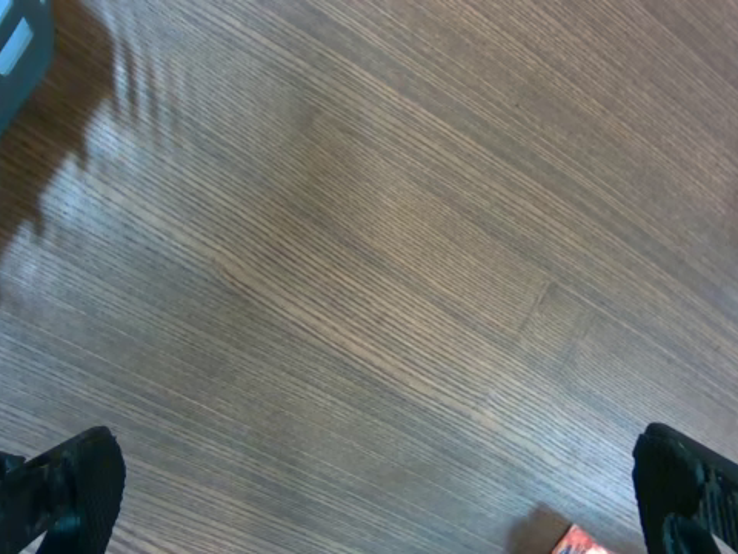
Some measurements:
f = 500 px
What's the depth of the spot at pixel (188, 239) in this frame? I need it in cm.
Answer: 24.6
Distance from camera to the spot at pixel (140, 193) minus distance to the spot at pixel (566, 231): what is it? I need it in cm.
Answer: -5.4
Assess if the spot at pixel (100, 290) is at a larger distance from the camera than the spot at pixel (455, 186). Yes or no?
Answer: No
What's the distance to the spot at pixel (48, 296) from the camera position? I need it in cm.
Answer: 23.1
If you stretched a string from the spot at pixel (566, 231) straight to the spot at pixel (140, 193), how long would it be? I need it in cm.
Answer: 23.4
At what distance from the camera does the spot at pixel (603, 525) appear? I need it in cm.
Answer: 29.7
